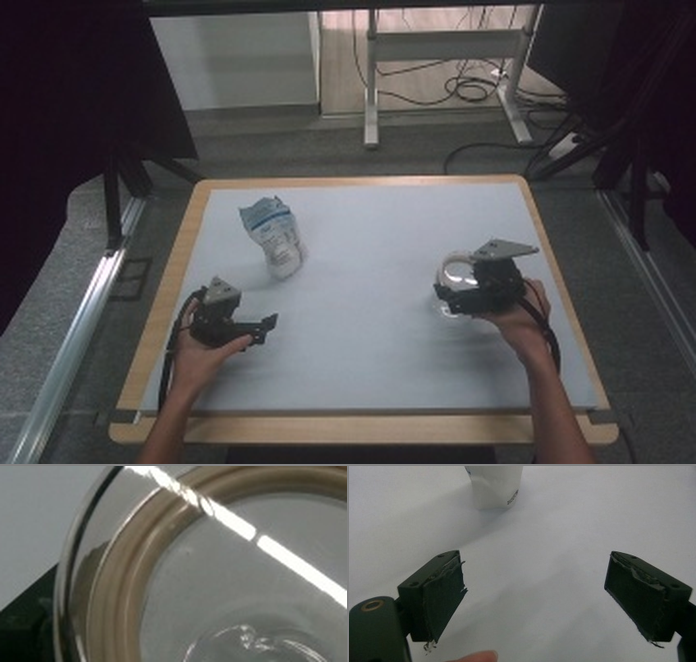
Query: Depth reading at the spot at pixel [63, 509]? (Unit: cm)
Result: 24.8
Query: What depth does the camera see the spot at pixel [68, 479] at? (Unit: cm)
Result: 26.0
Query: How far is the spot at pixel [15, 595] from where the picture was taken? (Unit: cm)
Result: 22.2
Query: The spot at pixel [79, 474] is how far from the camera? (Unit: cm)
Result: 26.1
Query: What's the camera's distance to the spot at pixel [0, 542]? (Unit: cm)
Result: 24.2
